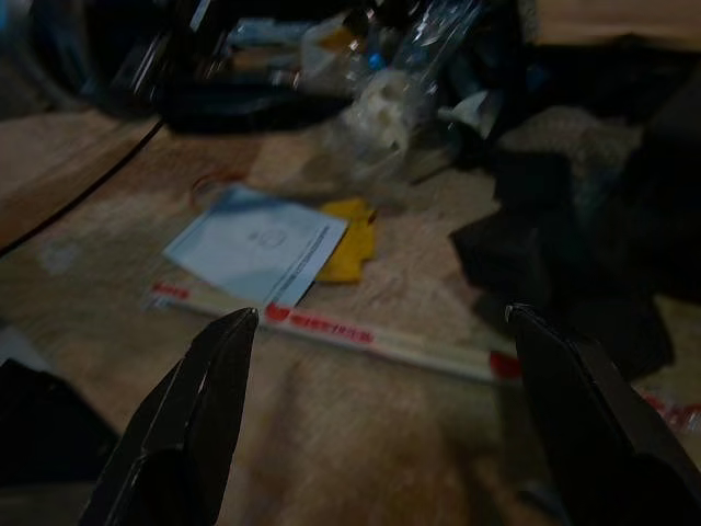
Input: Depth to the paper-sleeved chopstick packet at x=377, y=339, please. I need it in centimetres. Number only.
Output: 17.2
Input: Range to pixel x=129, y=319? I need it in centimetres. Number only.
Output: 20.9
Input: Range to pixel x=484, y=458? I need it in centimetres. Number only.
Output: 14.0
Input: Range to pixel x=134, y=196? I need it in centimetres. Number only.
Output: 28.0
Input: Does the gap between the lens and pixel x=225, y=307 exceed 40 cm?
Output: no
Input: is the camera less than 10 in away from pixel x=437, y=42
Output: yes
